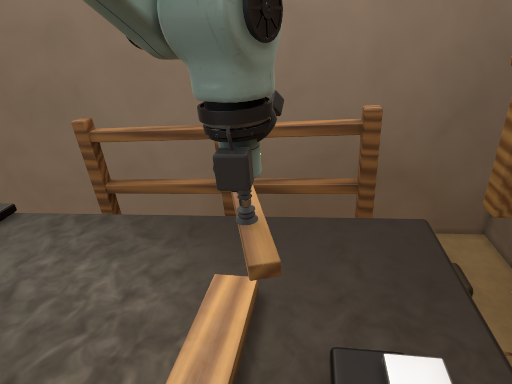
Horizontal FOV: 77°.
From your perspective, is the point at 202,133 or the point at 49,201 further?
the point at 49,201

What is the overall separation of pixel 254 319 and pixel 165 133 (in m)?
0.854

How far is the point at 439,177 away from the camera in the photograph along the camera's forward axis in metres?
1.836

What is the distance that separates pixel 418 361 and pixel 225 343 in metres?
0.276

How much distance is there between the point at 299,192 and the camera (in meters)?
1.250

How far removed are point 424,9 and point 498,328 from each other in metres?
1.449

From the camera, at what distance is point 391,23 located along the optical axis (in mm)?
1535

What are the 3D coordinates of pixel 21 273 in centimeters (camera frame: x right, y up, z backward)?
(-55.6, -19.3, -76.5)

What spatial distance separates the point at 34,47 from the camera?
1.864 metres

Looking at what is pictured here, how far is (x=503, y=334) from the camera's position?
52.89 inches

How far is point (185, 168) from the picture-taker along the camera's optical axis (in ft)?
6.790

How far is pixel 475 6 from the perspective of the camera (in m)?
1.455

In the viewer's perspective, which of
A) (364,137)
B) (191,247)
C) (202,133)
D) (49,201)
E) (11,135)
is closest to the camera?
(191,247)

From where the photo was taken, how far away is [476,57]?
5.064ft

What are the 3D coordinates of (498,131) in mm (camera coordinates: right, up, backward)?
(1260, 314, -1677)

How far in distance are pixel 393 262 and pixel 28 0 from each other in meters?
2.207

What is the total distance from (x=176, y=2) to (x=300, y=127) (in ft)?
3.027

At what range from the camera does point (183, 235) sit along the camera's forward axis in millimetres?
856

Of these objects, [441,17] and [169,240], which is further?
[441,17]

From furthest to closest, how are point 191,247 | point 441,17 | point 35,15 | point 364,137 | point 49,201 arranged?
point 49,201 → point 35,15 → point 441,17 → point 364,137 → point 191,247

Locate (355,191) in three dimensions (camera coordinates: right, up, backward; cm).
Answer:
(37.3, 0.2, -121.1)

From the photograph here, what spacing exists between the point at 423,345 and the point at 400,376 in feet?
0.424
